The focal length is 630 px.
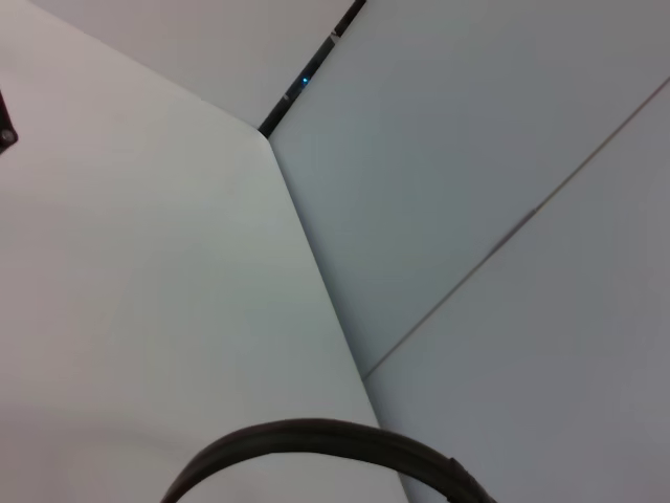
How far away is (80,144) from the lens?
1.712ft

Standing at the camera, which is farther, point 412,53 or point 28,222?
point 412,53

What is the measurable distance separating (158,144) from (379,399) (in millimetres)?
319

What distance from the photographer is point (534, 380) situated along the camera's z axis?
43.6cm

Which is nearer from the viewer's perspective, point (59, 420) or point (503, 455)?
point (59, 420)

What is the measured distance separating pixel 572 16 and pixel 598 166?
13.8 centimetres

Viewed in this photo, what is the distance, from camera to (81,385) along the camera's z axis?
349 mm

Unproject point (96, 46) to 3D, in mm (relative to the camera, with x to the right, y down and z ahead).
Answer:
(-261, -220, 682)

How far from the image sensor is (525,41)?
0.534 metres

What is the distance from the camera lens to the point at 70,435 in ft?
1.058

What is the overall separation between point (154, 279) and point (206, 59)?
37.5cm

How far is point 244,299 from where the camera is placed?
0.517m

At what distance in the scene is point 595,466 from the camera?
15.31 inches

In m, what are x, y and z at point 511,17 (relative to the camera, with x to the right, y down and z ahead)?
(0.147, -0.205, 0.556)

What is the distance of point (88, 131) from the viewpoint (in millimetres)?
544

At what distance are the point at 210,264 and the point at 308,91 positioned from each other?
346mm

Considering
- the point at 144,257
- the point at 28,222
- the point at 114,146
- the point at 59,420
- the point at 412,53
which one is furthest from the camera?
the point at 412,53

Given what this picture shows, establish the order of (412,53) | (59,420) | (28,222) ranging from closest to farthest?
1. (59,420)
2. (28,222)
3. (412,53)

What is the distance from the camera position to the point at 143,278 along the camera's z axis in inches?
17.76

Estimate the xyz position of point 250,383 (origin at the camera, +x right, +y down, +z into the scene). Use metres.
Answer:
(-0.064, 0.091, 0.446)

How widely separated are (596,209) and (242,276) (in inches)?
11.15

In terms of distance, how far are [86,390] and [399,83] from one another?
43.7 centimetres
